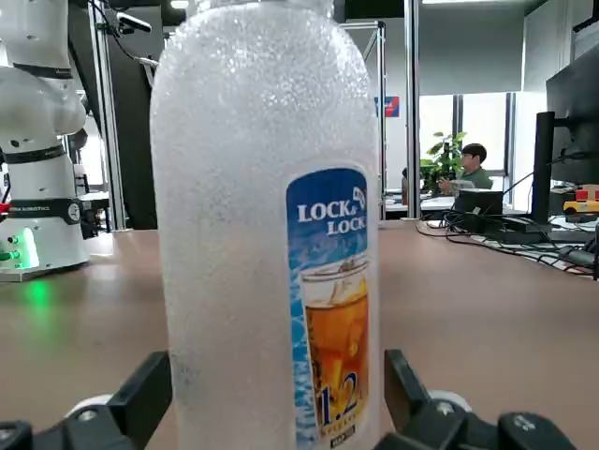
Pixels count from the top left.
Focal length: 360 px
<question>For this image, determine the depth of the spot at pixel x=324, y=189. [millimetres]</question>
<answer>about 114 millimetres</answer>
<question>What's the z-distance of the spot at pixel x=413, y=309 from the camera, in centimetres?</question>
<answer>about 46.4 centimetres</answer>
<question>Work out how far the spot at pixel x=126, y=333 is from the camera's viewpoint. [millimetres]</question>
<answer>about 422 millimetres</answer>
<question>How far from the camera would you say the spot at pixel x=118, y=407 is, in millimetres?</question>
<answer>about 106 millimetres</answer>
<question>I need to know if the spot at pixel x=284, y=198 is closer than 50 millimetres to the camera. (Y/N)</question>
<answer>N</answer>
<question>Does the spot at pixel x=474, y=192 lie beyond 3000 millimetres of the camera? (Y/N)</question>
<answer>N</answer>
